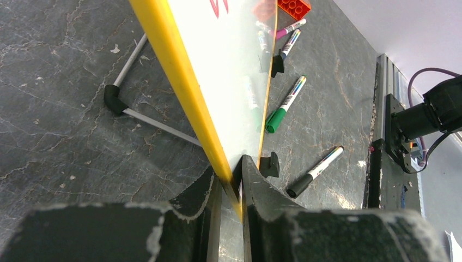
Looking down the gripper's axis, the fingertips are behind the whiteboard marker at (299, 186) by 3.8 centimetres.
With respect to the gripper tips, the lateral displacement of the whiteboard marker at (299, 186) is 7.4 centimetres right.
